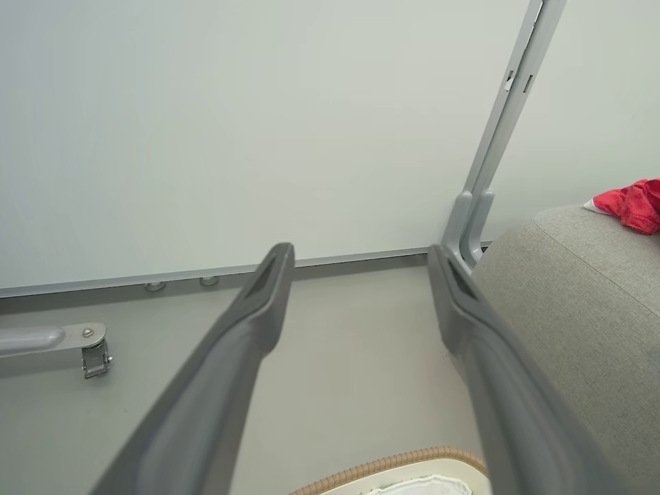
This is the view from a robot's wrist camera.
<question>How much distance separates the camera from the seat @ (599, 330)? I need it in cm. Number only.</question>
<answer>37.6</answer>
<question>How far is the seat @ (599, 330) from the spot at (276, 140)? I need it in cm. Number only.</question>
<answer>53.1</answer>
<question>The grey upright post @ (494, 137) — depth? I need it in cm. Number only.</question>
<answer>69.8</answer>
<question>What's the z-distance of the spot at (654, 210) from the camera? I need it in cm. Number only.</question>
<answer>41.7</answer>
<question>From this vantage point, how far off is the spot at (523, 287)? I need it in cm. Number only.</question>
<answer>46.8</answer>
